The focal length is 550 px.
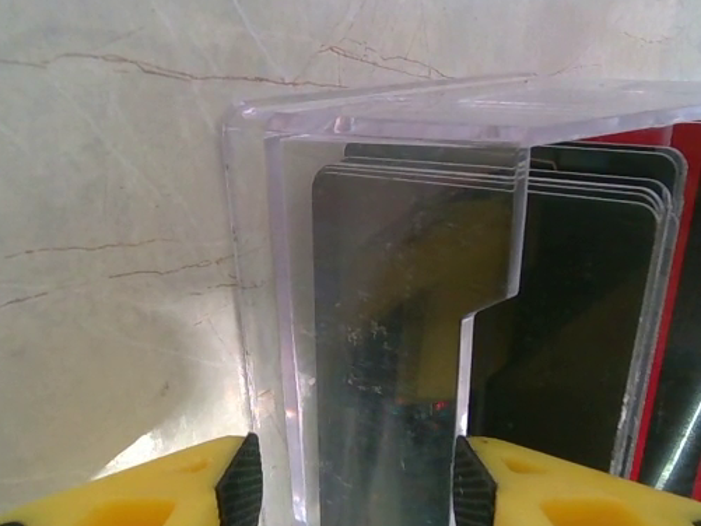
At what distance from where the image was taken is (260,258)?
0.339 ft

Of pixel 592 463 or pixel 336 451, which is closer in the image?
pixel 592 463

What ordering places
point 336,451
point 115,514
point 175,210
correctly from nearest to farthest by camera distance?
1. point 115,514
2. point 175,210
3. point 336,451

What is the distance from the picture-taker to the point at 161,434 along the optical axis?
99 millimetres

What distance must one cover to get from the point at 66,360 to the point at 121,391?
0.011 m

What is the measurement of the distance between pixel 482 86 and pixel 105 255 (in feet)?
0.316

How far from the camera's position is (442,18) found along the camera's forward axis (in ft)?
0.392

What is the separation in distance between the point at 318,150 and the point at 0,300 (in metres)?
0.056

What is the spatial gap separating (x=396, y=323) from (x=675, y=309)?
0.194 ft

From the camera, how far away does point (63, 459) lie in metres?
0.088

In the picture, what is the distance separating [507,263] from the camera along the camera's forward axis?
81 millimetres

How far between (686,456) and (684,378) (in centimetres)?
1.8

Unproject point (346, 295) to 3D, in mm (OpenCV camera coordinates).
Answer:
(-1, 6, 97)

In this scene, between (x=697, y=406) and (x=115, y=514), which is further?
(x=697, y=406)

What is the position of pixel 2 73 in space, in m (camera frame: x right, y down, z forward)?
(-0.044, -0.024, 0.069)

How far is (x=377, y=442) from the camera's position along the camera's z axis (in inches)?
4.05

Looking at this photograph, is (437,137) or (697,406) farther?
(697,406)

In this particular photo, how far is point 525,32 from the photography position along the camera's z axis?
142mm

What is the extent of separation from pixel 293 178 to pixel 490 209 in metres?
0.039

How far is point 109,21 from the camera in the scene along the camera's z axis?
7.6 cm

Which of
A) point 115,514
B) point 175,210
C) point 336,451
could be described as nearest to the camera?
point 115,514

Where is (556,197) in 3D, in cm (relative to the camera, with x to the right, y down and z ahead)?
(3.0, -0.9, 7.9)

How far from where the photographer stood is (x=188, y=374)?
0.099m
